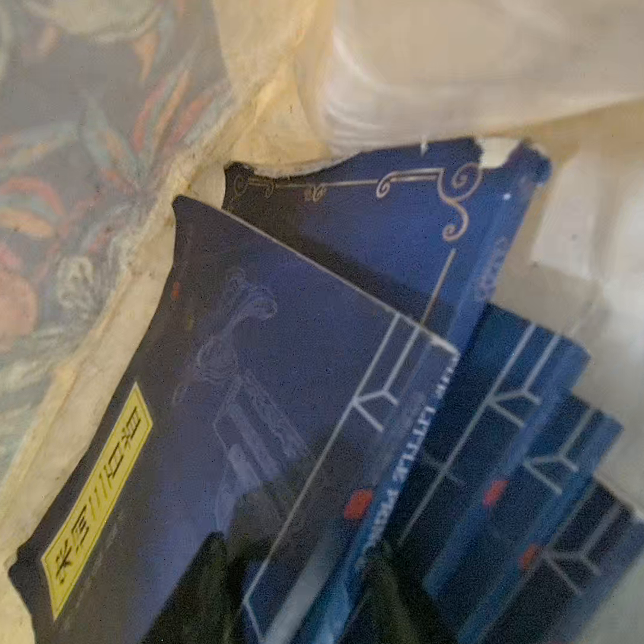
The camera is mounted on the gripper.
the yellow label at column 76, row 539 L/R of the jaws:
left
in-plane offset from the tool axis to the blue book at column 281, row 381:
left by 1 cm, up by 4 cm
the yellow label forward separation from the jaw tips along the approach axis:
3 cm
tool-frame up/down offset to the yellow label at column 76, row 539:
down by 3 cm
